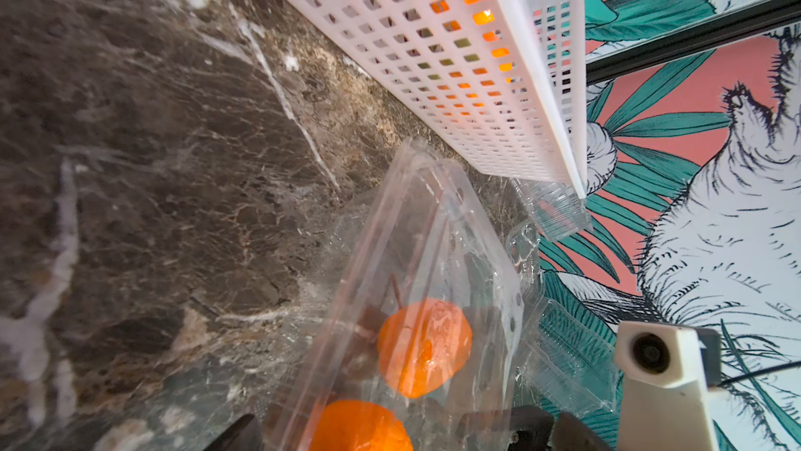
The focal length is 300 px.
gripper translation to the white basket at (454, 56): right by 25 mm, then up by 105 mm, then forward by 110 mm
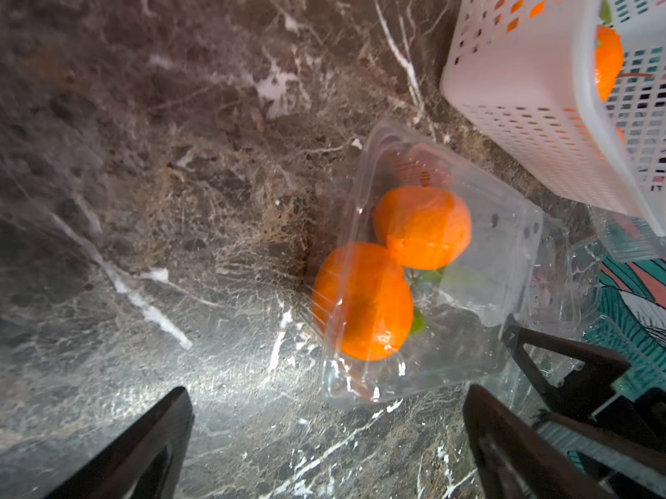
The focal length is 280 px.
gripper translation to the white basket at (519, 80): right by 115 mm, then up by 93 mm, then forward by 125 mm
